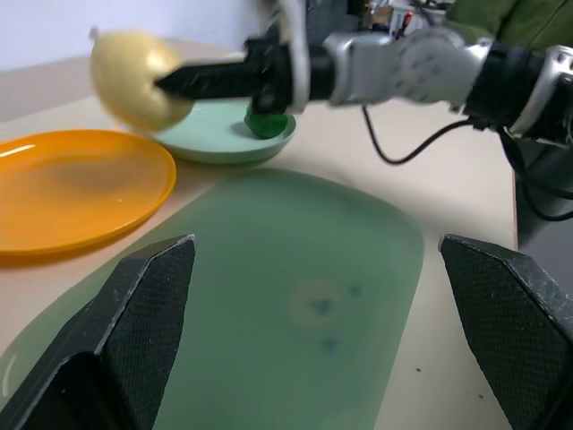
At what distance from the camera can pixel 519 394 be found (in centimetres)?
6.8

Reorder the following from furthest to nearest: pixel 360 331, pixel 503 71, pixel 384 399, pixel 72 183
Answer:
pixel 72 183
pixel 503 71
pixel 360 331
pixel 384 399

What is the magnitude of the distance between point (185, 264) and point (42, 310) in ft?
0.639

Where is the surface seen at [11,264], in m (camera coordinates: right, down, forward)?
(-0.203, 0.035, 0.256)

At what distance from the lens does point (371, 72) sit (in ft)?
0.985

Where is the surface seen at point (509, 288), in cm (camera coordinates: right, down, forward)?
(4.5, 1.5, 7.1)

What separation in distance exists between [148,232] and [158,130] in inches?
3.40

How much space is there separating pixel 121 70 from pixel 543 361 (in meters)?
0.292

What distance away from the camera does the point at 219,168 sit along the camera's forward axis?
1.266 ft

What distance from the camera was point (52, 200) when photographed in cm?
31.4

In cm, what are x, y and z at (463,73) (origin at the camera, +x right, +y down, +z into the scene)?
(14.2, -11.6, 27.9)

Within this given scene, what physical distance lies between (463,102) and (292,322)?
22.9 cm

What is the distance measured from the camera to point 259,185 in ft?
1.198

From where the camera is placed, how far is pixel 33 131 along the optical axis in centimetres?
42.5

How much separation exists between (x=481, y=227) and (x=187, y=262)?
0.333 m

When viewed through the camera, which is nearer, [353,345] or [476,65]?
[353,345]

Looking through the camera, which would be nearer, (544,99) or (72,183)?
(544,99)

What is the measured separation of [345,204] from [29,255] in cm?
26.5

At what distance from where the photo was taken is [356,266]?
28.4 cm

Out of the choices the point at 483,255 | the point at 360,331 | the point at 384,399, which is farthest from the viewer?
the point at 360,331

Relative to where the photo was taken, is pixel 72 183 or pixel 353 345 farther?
pixel 72 183

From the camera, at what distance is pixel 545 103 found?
0.266 metres

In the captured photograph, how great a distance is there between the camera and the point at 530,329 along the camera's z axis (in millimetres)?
65
